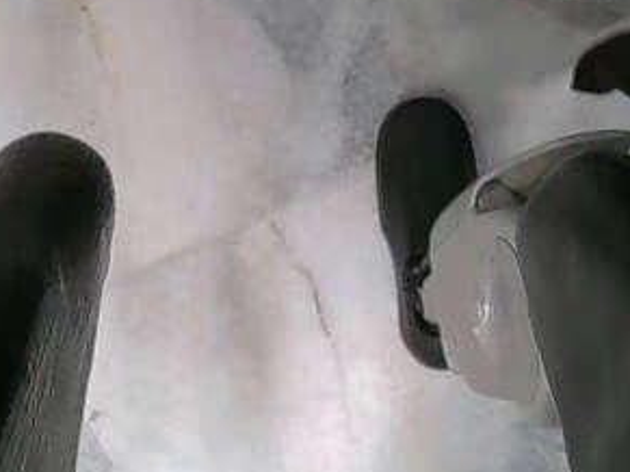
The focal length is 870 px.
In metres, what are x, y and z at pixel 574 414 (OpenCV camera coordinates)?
(0.027, 0.019, 0.096)

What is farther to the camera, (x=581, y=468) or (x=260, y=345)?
(x=260, y=345)

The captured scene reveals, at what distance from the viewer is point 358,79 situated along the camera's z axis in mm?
592

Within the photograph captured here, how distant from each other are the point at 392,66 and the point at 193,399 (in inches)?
11.01

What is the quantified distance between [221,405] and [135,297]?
0.102 meters

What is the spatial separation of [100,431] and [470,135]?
345 mm

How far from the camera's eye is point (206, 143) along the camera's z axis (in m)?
0.600

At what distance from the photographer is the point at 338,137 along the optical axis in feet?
1.970

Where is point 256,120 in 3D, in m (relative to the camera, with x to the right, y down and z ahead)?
(-0.042, -0.080, 0.597)

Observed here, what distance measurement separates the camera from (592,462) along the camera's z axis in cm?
9.1

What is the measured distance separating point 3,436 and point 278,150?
0.542m

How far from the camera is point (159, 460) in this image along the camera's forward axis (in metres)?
0.650

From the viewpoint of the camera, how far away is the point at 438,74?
59.2 centimetres

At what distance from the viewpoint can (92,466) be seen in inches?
25.56

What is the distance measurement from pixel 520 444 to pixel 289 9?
0.351m

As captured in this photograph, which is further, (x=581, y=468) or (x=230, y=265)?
(x=230, y=265)

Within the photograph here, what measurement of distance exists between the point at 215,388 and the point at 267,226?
127 mm

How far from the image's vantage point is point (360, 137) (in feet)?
1.970

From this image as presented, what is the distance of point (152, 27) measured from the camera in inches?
22.89

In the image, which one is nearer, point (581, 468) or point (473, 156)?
point (581, 468)

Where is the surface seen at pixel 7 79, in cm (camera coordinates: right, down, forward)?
(-21.6, -10.9, 58.6)
